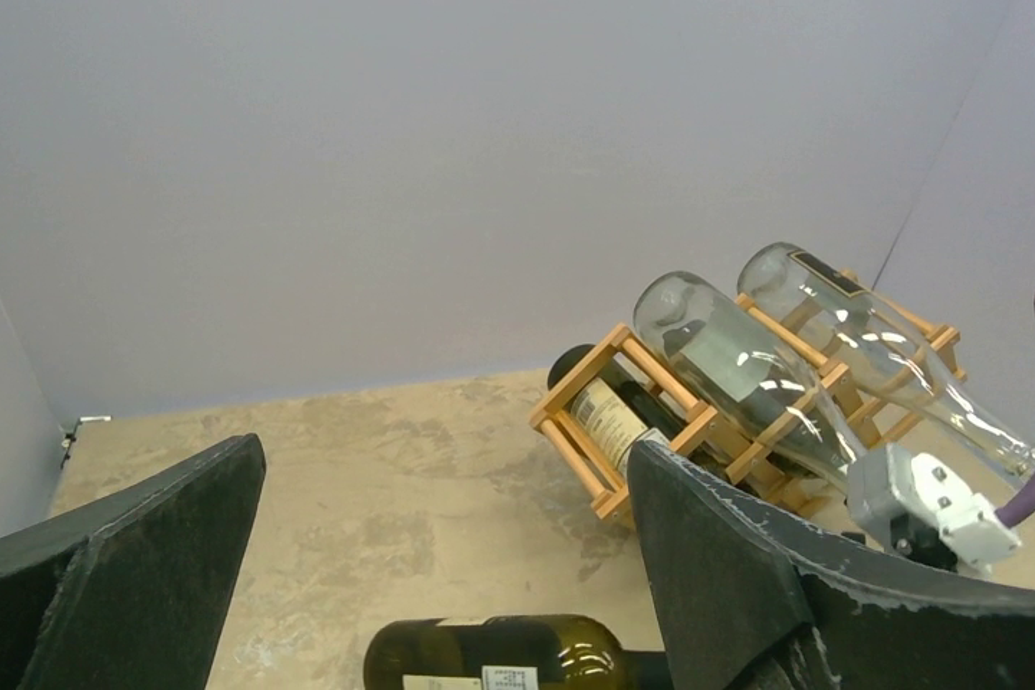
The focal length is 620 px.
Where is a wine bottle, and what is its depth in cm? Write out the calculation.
Location: (854, 327)
Endpoints: (868, 393), (919, 330)
Apparent span = sqrt((919 - 868)^2 + (393 - 330)^2) = 81 px
Physical span ≈ 7.1 cm
Depth = focal length * physical span / apparent span = 620 * 7.1 / 81 = 54.3 cm
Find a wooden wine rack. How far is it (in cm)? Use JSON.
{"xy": [739, 452], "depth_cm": 54.3}
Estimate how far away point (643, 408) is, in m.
0.551
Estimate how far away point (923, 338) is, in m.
0.560
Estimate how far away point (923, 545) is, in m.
0.253
